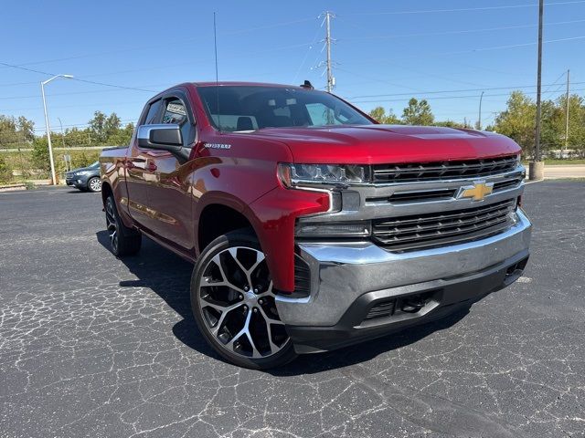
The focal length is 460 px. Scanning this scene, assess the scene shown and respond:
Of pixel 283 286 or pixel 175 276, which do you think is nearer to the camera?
pixel 283 286

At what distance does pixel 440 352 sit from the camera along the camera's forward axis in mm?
3045

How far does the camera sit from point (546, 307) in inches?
149

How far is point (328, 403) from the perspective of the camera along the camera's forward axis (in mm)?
2494

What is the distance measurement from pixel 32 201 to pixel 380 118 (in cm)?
5010

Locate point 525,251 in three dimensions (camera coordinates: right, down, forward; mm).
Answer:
(1516, 212, 3006)

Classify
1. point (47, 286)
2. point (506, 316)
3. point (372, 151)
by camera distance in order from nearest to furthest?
point (372, 151) < point (506, 316) < point (47, 286)

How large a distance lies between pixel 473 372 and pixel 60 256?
17.7 feet

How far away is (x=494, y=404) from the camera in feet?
8.00

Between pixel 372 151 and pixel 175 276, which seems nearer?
pixel 372 151

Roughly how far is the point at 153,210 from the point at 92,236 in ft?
12.9

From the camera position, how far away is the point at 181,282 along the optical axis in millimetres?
4762

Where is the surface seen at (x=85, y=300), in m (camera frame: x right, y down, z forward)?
(-1.93, 0.76, 4.30)

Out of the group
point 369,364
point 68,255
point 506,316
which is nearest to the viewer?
point 369,364

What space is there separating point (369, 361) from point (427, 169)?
4.29ft

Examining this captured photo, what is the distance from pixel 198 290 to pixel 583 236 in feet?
18.7

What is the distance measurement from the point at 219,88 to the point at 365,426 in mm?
2872

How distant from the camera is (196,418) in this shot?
7.87ft

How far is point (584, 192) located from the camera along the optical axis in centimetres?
1188

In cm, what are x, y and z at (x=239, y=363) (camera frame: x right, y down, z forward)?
(-33, 90, 287)

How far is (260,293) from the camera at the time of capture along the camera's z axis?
272cm

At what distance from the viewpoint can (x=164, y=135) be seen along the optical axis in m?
3.27

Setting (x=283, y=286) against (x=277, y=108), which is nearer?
(x=283, y=286)
